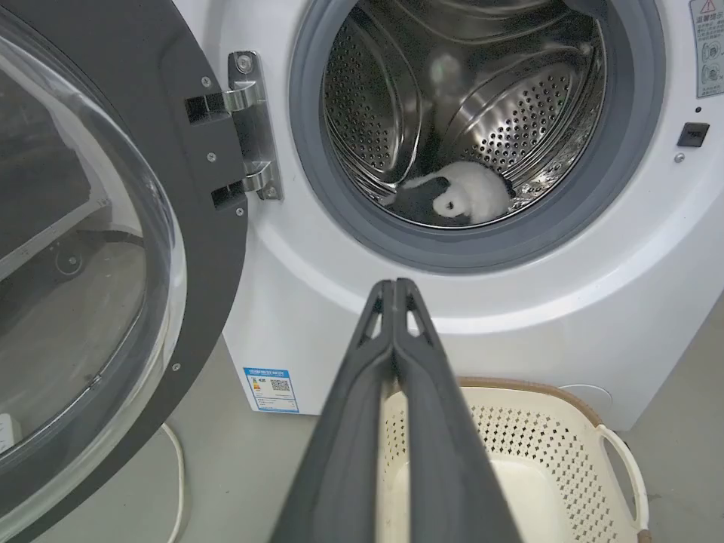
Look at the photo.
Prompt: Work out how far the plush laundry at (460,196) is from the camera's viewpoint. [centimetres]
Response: 48

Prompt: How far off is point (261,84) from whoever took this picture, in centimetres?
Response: 36

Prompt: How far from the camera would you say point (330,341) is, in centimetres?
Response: 51

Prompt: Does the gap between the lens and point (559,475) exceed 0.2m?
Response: yes

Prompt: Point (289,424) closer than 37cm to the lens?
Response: no

